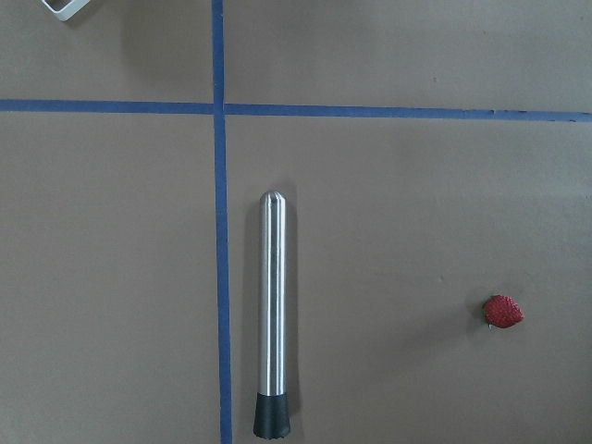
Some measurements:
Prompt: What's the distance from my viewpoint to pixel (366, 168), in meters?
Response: about 0.40 meters

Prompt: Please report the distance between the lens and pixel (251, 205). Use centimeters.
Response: about 38 centimeters

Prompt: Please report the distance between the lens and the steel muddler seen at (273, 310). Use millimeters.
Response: about 369 millimeters

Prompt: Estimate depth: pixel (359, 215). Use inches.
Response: about 16 inches

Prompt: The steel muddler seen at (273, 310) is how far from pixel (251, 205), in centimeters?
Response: about 9 centimeters

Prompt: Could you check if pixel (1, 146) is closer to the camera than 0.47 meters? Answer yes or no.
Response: yes

